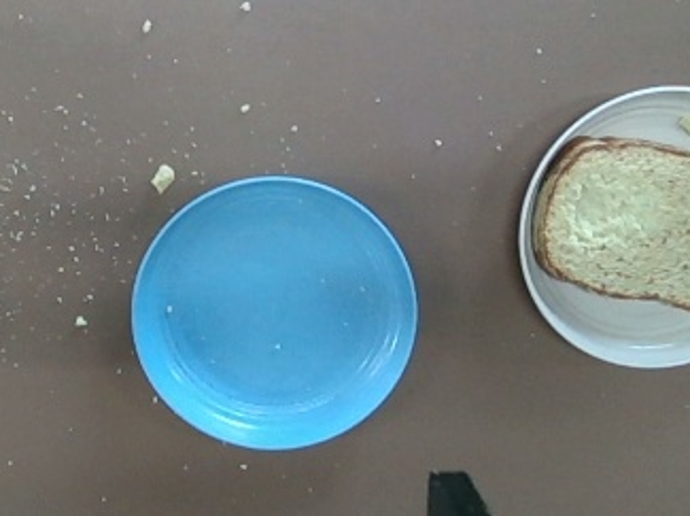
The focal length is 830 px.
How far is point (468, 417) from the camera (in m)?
0.604
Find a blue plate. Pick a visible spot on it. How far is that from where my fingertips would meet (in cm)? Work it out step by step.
Where the fingertips would meet: pixel (188, 490), depth ≈ 16.4 cm
Blue plate: pixel (272, 313), depth ≈ 58.8 cm
Ahead = object depth - fingertip depth = 58.8 - 16.4 = 42.4 cm
Right of the fingertips ≈ 3.3 cm
Down from the fingertips ≈ 3.3 cm
Straight-line distance = sqrt(ahead^2 + right^2 + down^2) = sqrt(42.4^2 + 3.3^2 + 3.3^2) = 42.7 cm
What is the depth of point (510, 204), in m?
0.580
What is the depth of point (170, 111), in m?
0.571
